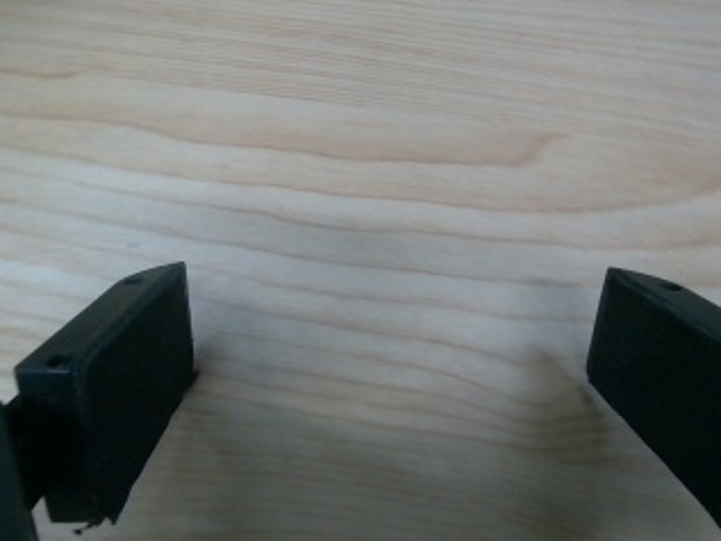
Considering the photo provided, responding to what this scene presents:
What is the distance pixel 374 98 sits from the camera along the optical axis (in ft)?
0.449

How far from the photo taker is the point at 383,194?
4.83 inches

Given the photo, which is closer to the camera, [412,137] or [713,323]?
[713,323]

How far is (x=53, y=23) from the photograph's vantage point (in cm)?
14.2

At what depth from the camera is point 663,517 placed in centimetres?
9.4

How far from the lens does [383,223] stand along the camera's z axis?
0.119 metres

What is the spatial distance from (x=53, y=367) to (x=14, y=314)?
0.057 metres

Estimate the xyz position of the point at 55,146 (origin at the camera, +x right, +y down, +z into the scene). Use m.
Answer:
(-0.078, -0.032, 0.122)

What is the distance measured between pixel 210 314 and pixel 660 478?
0.096 metres

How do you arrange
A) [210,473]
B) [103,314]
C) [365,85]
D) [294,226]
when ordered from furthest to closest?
1. [365,85]
2. [294,226]
3. [210,473]
4. [103,314]

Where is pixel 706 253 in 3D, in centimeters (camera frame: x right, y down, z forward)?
(8.3, -0.4, 12.2)

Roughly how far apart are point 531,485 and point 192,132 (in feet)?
0.371

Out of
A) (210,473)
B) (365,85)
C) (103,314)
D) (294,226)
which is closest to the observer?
(103,314)

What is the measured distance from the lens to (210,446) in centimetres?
9.3

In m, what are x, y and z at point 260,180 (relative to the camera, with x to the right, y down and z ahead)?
(-0.025, -0.022, 0.122)

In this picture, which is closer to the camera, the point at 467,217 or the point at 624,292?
the point at 624,292

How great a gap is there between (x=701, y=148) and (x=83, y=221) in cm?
16.1

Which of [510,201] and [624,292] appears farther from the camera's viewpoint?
[510,201]

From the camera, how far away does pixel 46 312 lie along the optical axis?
0.336ft

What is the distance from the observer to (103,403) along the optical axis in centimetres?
6.2

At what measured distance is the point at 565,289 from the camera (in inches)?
4.51

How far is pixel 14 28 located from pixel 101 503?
0.146 metres

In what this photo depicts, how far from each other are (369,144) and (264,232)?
0.123 feet
